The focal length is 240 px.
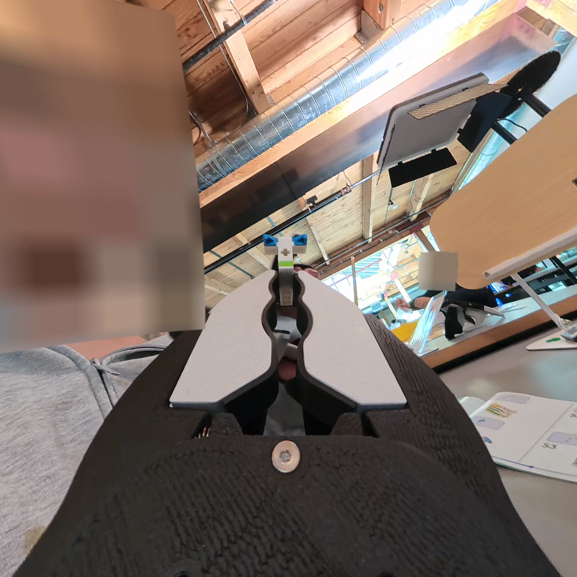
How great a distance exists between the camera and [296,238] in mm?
135

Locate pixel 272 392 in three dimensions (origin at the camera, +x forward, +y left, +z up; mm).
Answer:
(76, 5, -33)

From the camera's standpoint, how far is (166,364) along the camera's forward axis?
0.074 m

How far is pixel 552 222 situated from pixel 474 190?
0.531 ft

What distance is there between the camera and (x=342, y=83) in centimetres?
184.7

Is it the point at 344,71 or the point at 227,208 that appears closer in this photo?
the point at 344,71

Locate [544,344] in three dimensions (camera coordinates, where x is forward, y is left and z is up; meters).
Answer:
(0.461, -0.488, -0.107)

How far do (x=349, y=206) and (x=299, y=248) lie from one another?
512.3cm

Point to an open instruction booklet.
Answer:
[530,437]

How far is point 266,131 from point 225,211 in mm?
922

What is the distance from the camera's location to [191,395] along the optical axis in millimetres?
66

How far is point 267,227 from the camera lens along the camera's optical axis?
4164mm

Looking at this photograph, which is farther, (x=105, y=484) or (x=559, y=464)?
(x=559, y=464)

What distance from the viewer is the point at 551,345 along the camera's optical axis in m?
0.439

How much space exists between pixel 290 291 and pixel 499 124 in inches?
37.82

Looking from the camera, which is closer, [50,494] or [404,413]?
[404,413]

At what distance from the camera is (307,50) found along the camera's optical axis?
2.254 m

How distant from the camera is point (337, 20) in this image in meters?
2.148
